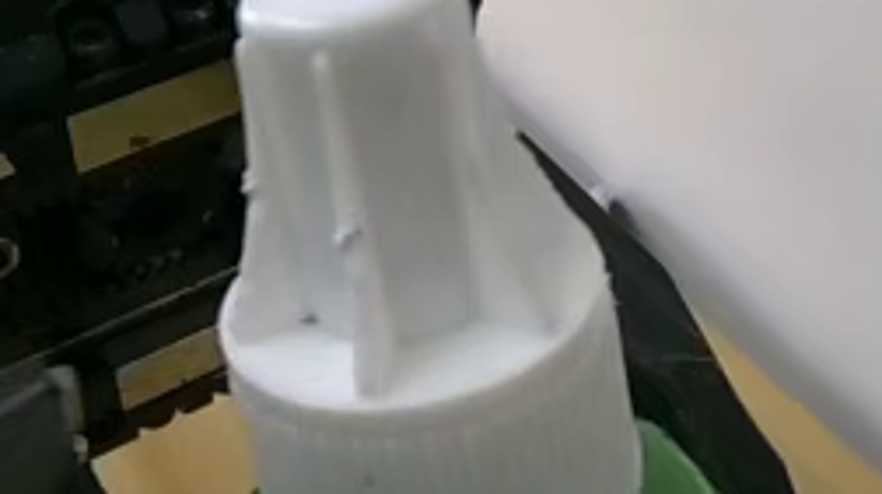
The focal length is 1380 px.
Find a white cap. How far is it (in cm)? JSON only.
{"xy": [421, 324], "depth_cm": 8.2}
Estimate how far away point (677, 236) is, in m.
0.447
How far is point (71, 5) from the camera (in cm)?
12.8
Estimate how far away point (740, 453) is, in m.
0.121
